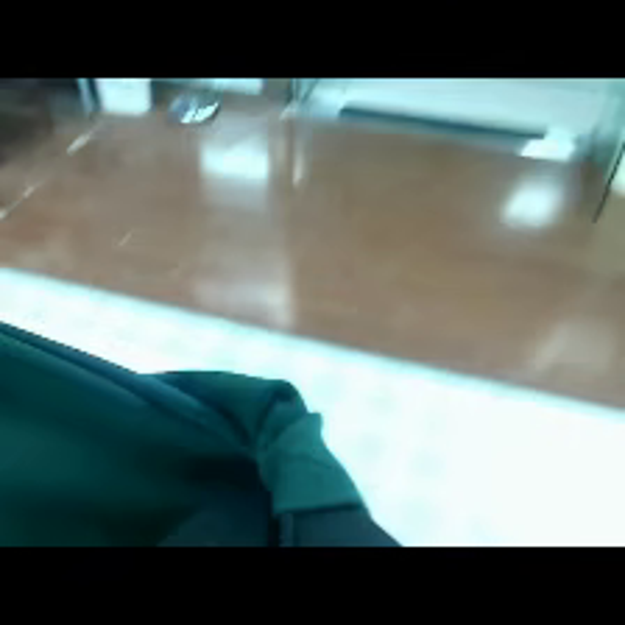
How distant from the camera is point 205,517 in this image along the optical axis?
5.68 inches
